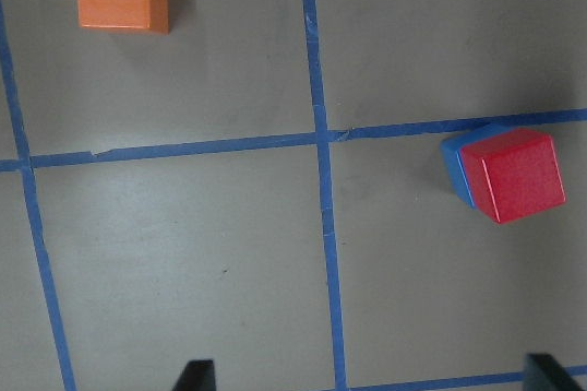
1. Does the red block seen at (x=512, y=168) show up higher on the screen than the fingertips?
Yes.
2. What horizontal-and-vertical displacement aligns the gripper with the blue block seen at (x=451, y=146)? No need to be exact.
The move is 84 mm to the right and 61 mm up.
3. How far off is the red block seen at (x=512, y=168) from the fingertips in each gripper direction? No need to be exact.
It needs 109 mm to the right, 49 mm up and 181 mm forward.
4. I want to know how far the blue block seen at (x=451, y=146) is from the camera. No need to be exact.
The camera is 398 mm from the blue block seen at (x=451, y=146).
